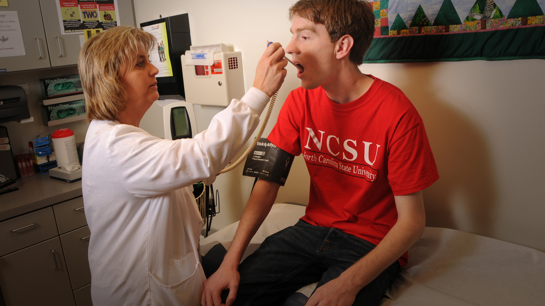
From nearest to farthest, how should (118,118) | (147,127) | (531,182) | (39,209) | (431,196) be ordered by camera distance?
(118,118), (531,182), (431,196), (39,209), (147,127)

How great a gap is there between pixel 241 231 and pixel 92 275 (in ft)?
1.72

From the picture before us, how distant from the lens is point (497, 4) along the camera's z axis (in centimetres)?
122

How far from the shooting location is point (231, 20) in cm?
208

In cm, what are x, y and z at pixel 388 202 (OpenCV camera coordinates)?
(44, 19, 127)

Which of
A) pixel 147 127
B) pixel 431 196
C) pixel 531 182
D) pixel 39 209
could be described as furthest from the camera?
pixel 147 127

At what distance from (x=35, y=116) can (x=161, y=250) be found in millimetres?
2029

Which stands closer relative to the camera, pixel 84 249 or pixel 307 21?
pixel 307 21

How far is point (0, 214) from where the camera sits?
1.69 meters

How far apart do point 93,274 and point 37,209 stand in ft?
3.31

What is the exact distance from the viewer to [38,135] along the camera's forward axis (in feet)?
7.93

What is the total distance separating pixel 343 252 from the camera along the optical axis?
4.00 ft

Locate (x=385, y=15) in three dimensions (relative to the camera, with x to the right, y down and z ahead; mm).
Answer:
(492, -598, 1468)

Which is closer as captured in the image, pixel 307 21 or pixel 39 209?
pixel 307 21

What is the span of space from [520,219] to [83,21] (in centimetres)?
282

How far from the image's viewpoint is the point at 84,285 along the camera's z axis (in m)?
2.08

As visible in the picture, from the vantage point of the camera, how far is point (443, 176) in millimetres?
1498

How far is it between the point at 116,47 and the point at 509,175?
1510 millimetres

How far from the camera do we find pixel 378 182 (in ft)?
4.05

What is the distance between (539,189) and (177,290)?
4.48 feet

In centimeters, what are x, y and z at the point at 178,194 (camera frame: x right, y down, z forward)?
(-31, 14, 112)

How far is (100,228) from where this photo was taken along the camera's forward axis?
1.04 metres
